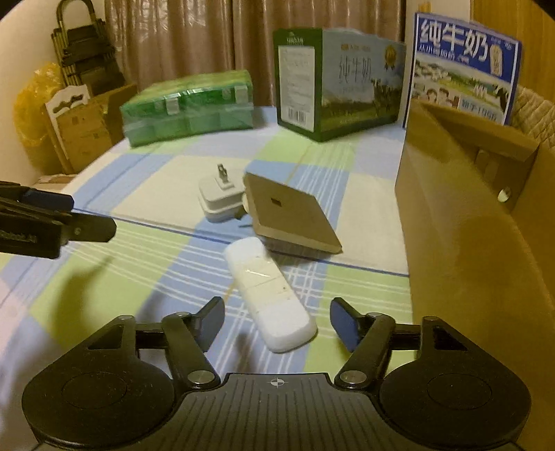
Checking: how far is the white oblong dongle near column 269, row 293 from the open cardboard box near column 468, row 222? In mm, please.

147 millimetres

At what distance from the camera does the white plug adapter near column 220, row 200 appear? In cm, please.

27.0 centimetres

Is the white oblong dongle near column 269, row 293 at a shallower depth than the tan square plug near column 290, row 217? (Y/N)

Y

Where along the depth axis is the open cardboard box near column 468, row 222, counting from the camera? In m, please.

0.111 metres

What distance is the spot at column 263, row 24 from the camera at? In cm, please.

99.8 centimetres

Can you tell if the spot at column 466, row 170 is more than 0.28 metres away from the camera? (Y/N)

N

